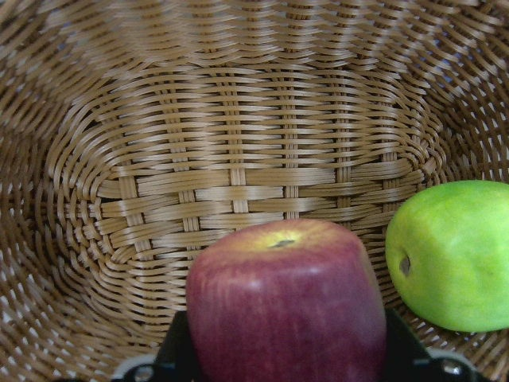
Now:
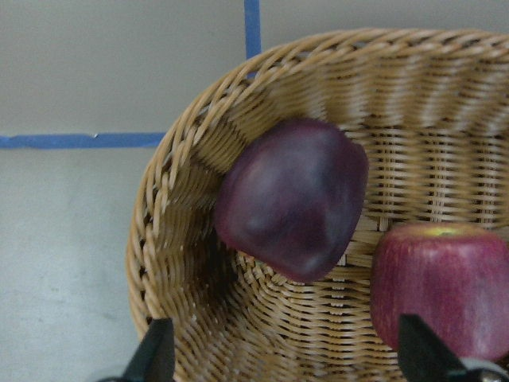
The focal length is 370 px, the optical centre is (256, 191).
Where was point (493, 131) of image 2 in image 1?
[340, 61]
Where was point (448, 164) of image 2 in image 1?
[297, 101]
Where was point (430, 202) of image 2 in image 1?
[283, 146]
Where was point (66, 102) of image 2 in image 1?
out of view
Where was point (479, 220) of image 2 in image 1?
[336, 159]
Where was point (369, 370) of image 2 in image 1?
hidden
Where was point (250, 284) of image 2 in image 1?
[87, 267]
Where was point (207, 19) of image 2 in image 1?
out of view
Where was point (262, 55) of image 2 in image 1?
out of view
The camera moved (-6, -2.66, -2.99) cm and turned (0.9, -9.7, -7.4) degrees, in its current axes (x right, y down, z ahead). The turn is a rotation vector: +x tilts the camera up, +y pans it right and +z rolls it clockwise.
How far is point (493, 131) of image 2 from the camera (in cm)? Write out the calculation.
Match in image 1: (340, 61)
Lens distortion: small
Corrected for the turn = (340, 61) rotated by (-0.9, 9.7, 7.4) degrees = (425, 77)
Parallax in x = 425 − 493 = -68 px
Pixels from centre = 425 − 256 = 169 px
Depth = (focal length × move right − pixels from centre × move ahead) / parallax = (370 × (-6) − 169 × (-2.99)) / (-68) = (-2220 − (-505.31)) / (-68) = -1714.69 / (-68) = 25.2 cm
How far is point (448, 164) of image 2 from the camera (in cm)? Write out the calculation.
Match in image 1: (297, 101)
Lens distortion: small
Corrected for the turn = (297, 101) rotated by (-0.9, 9.7, 7.4) degrees = (373, 114)
Parallax in x = 373 − 448 = -75 px
Pixels from centre = 373 − 256 = 117 px
Depth = (focal length × move right − pixels from centre × move ahead) / parallax = (370 × (-6) − 117 × (-2.99)) / (-75) = (-2220 − (-349.83)) / (-75) = -1870.17 / (-75) = 24.9 cm
